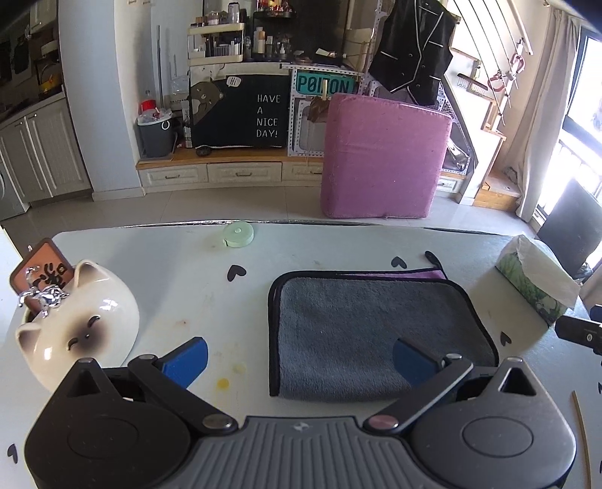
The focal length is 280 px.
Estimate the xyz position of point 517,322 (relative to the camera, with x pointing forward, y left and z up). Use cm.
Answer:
(37.5, -38.0, -8.5)

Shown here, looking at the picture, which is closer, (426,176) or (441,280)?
(441,280)

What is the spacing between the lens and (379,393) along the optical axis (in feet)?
0.93

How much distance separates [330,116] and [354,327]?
1.31m

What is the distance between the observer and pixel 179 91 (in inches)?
62.69

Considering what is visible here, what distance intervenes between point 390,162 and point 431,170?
0.31 m

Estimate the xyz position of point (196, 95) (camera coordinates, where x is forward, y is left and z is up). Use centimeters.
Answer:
(133.9, 61.2, 106.2)

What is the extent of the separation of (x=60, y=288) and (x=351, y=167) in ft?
4.78

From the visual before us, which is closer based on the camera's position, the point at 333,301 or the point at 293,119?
the point at 333,301

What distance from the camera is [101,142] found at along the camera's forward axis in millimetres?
1337

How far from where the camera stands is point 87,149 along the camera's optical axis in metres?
1.34

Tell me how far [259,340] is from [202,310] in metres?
0.09

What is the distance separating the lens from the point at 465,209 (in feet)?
6.43

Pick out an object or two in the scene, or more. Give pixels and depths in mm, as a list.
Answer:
- grey towel [376, 331]: 342 mm
- white cat-shaped jar [75, 327]: 215 mm
- green round tape measure [238, 235]: 428 mm

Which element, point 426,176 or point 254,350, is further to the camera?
point 426,176

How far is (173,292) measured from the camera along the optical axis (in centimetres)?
36.4

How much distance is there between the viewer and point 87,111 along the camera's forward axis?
45.05 inches

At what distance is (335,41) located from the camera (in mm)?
1389
